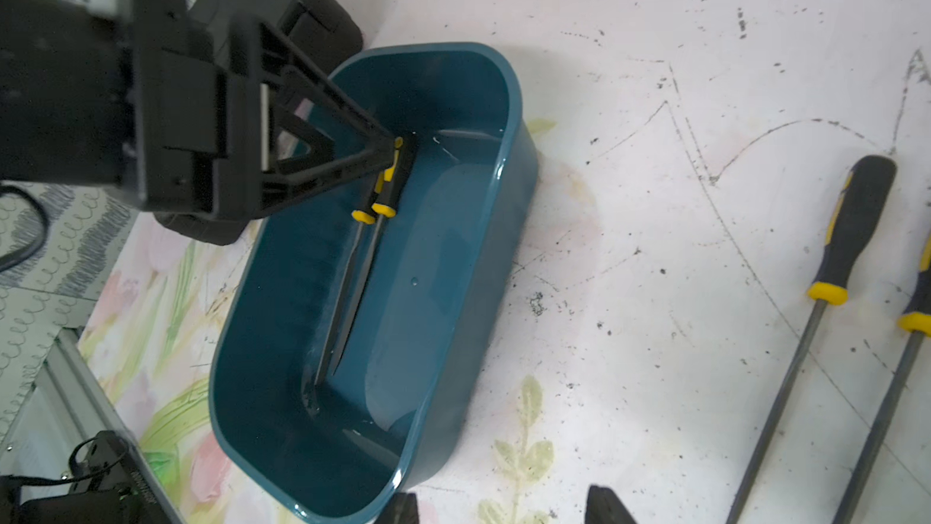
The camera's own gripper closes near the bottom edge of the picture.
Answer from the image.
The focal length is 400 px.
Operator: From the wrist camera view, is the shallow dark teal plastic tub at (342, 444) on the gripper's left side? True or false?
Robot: True.
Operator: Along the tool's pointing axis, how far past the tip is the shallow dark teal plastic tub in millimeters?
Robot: 127
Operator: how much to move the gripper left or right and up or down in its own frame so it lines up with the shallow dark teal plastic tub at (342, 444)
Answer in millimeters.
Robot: left by 103 / down by 115
